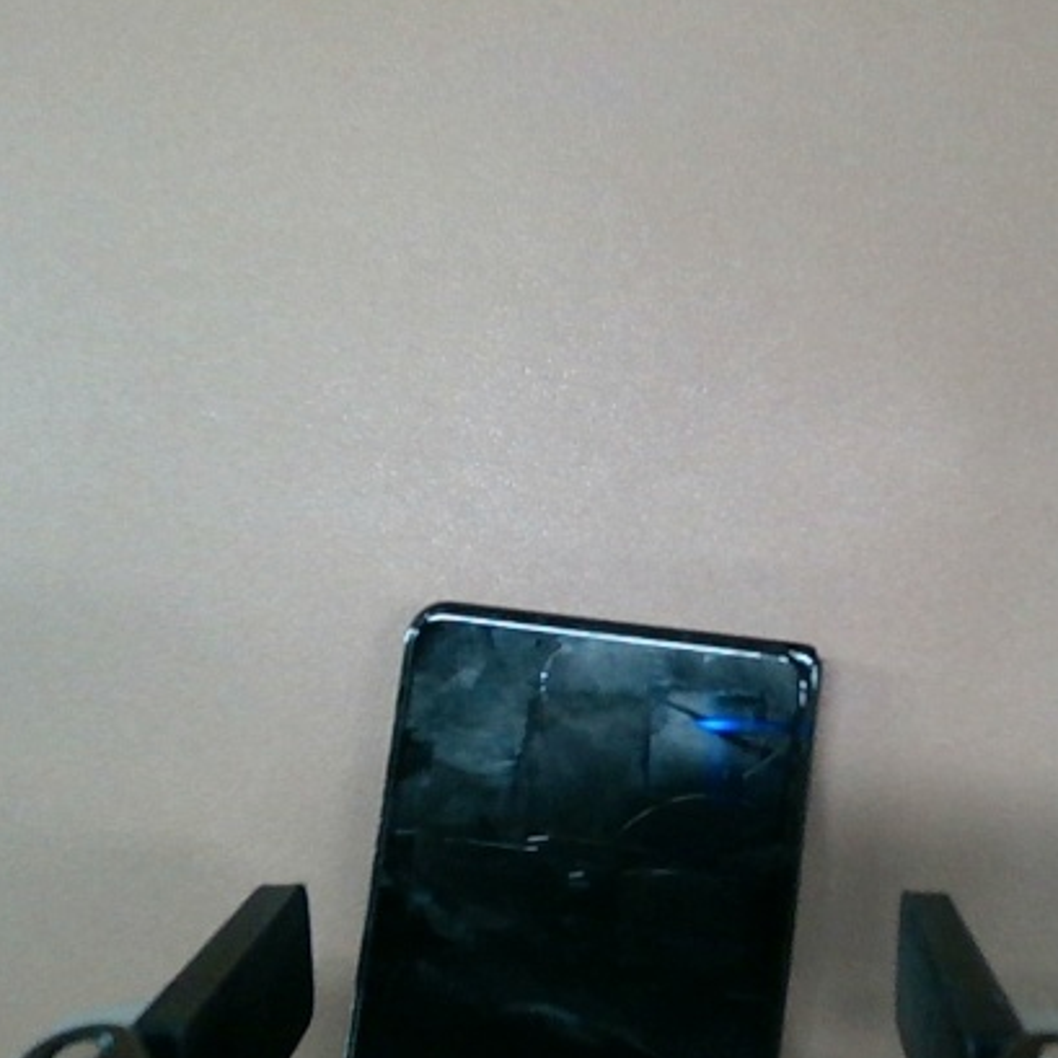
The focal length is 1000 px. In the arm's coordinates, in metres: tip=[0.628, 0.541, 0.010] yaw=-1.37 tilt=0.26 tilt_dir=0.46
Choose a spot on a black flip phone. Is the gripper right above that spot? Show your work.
Black flip phone: pixel (572, 976)
Spot straight below the gripper: (613, 915)
Offset right in the picture ≈ -0.006 m
Offset up in the picture ≈ -0.009 m
Picture right, in the arm's axes = (cos(yaw), sin(yaw)) = (cos(-1.37), sin(-1.37)) = (0.199, -0.980)
Picture up, in the arm's axes = (-sin(yaw), cos(yaw)) = (0.980, 0.199)
Move = offset right × picture right + offset up × picture up = -0.006 × (0.199, -0.980) + (-0.009) × (0.980, 0.199) = (-0.010, 0.004) m
Goal = tip + move = (0.628, 0.541) + (-0.010, 0.004) = (0.618, 0.545) m
Length of the move = √((-0.010)² + 0.004²) = 0.011 m
Lined up (within 0.02 m)? 0.011 < 0.02, so yes
